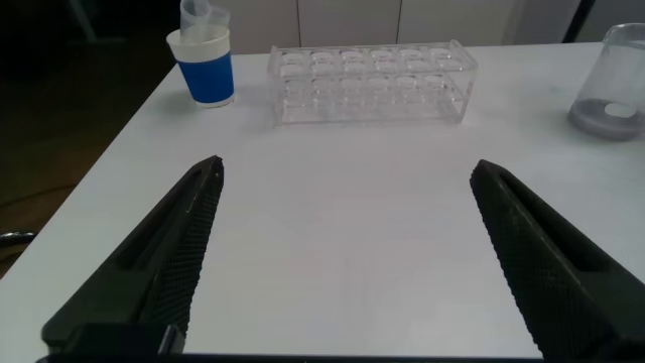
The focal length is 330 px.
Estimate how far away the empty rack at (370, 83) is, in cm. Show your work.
Real size ≈ 9.6 cm
Opposite edges: (370, 45), (371, 122)
Size in pixels = sqrt((371 - 370)^2 + (122 - 45)^2) = 77 px
Distance = focal length * real size / size in pixels = 330 * 9.6 / 77 = 41.1 cm
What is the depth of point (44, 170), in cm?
162.2
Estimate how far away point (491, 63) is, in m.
0.525
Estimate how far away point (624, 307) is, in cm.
6.4
